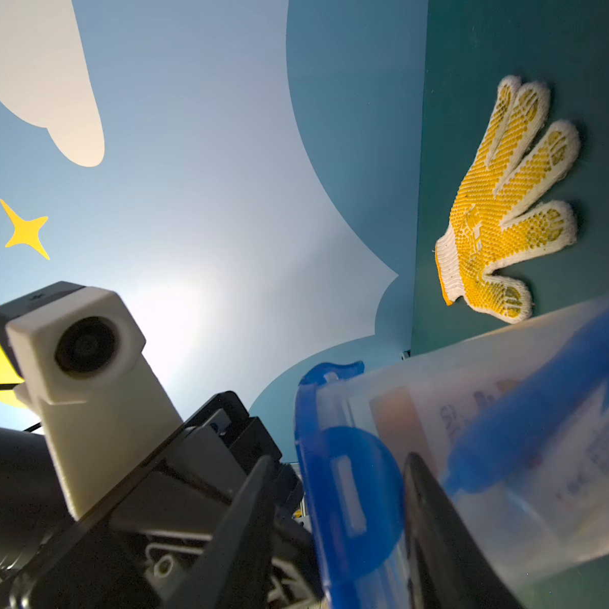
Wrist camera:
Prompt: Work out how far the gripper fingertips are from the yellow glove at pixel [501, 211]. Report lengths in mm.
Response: 243 mm

